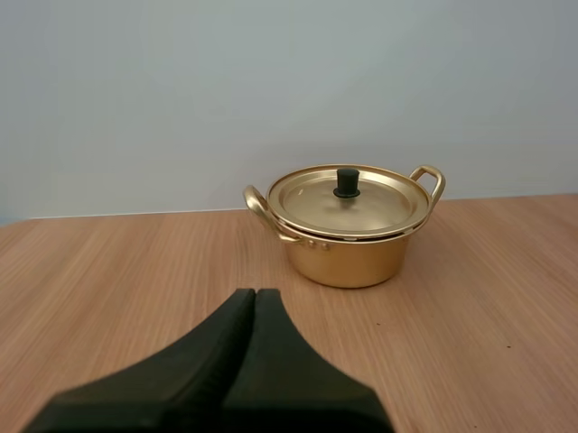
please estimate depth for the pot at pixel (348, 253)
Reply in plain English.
318 mm, roughly.
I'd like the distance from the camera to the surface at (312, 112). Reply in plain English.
Depth: 452 mm.
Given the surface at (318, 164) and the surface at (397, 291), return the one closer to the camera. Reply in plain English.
The surface at (397, 291) is closer to the camera.
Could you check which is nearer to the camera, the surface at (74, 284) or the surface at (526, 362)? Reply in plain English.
The surface at (526, 362) is the nearer one.
